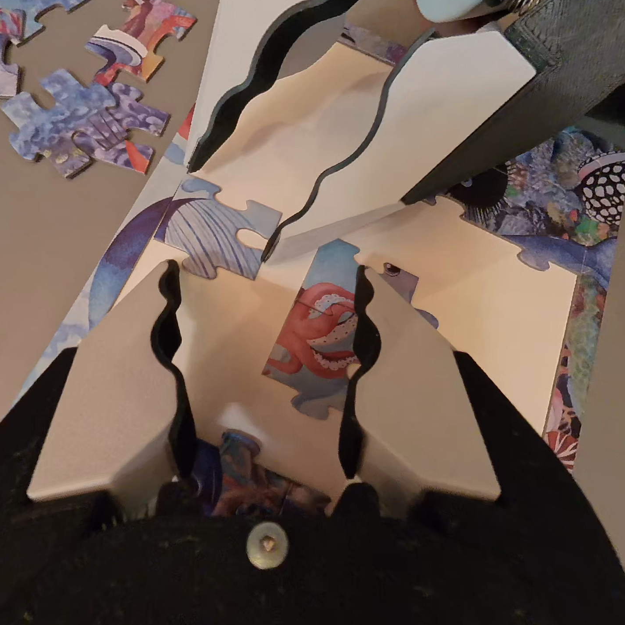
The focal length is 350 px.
- Pixel 256,180 from pixel 215,317, distance? Report lengths in centimeters. Round it.
- roughly 7cm
- Q: distance between pixel 361,89 and pixel 408,102? Report lengths in centimeters. Round it.
- roughly 11cm
- Estimate, in the real 3D scene, the distance from pixel 543,55 to pixel 144,125. Report lengths in centimeters. Round it.
- roughly 15cm
- Is pixel 361,89 set back farther from the camera than pixel 215,317? Return a boolean.
- true
- If I'm looking through this camera, how far away is pixel 408,102? Report lengths in centimeters. Round it.
- roughly 10cm
- So how far away from us is pixel 256,180 in this picture? Report lengths in centimeters. Round it.
- roughly 16cm
